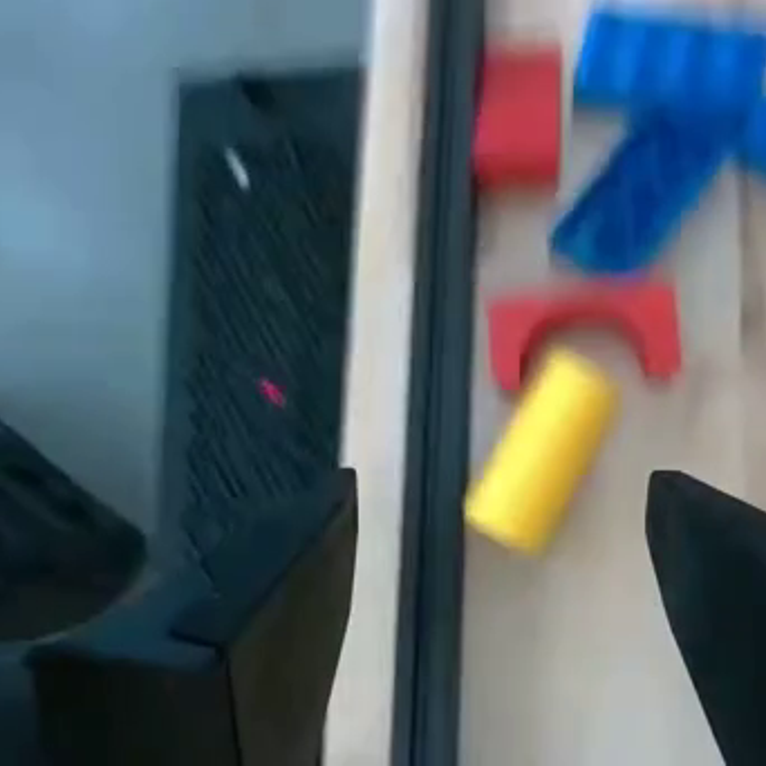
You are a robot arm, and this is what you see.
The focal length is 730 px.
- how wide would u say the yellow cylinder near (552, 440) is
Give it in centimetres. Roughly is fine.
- roughly 3 centimetres
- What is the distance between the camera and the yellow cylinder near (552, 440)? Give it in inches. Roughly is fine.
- roughly 9 inches
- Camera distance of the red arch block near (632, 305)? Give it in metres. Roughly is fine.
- roughly 0.23 metres
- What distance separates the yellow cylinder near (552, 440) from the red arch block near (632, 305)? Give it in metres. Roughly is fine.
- roughly 0.05 metres
